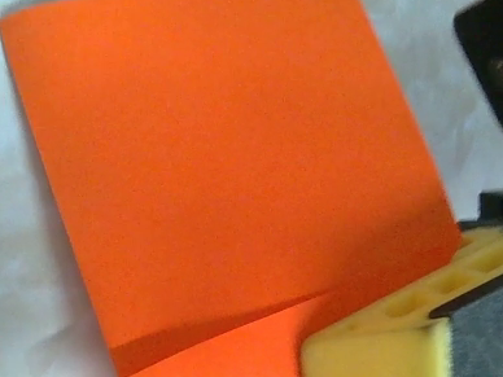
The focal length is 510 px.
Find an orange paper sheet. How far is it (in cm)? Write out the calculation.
Location: (241, 174)
Opposite edges: (95, 307), (439, 184)
Size in the image = √((439 − 95)² + (307 − 184)²) = 365 px
True size ≈ 9.4 cm
Depth = focal length × true size / size in the image = 510 × 9.4 / 365 = 13.1 cm
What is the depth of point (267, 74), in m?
0.135
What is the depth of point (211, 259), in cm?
13.1
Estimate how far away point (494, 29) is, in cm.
12.9
